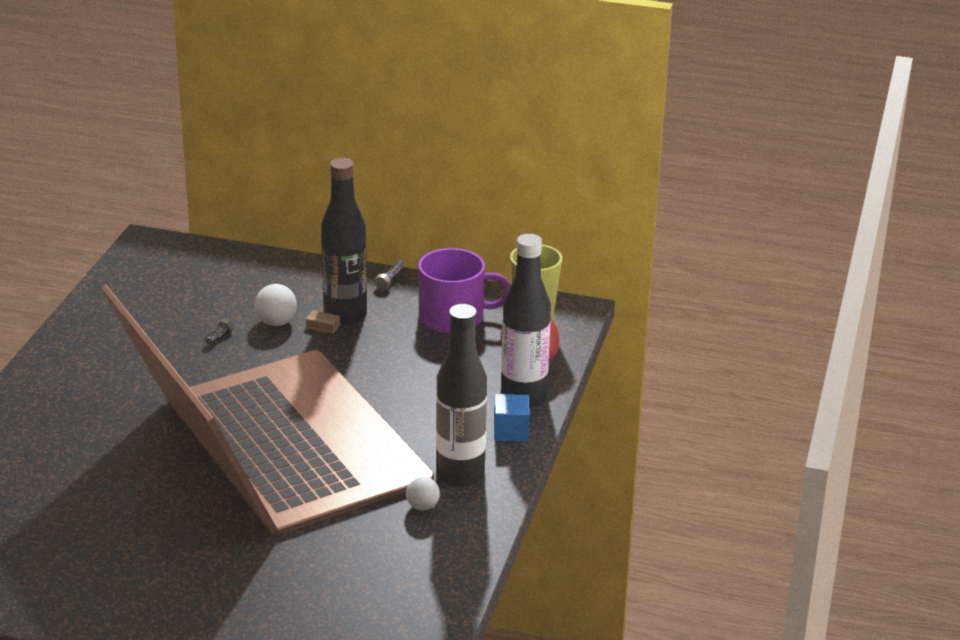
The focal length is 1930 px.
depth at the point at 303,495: 2.29 meters
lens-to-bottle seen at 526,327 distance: 2.40 meters
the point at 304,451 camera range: 2.36 meters
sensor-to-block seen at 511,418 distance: 2.39 meters
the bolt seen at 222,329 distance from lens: 2.59 meters
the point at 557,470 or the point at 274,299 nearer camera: The point at 274,299
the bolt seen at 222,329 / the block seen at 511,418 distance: 0.45 meters
